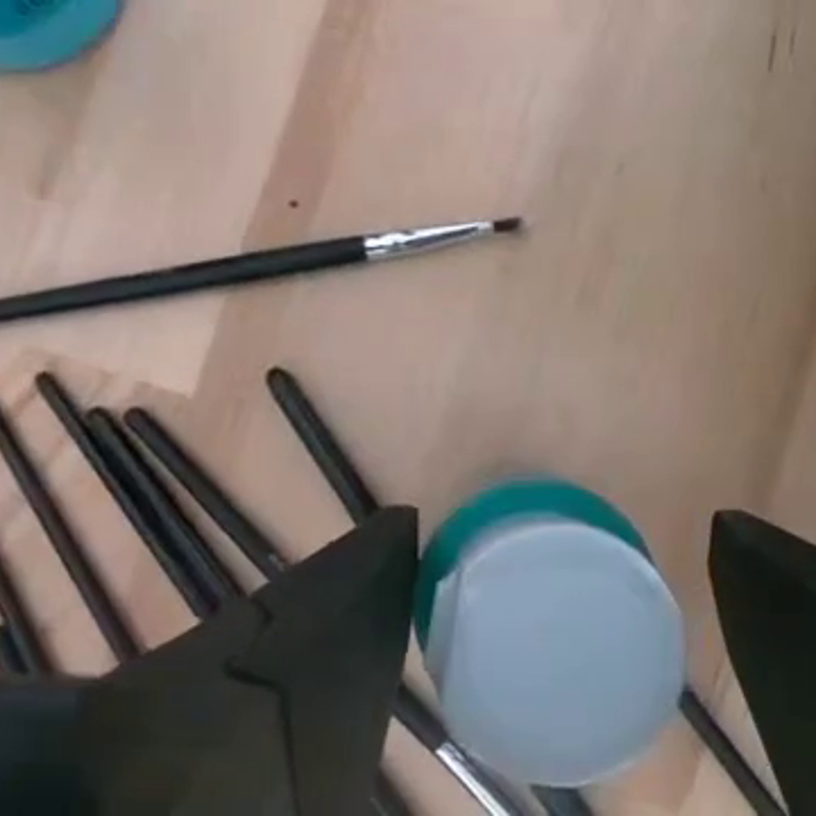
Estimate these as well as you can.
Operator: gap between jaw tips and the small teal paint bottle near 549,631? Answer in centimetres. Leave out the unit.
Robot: 3.7
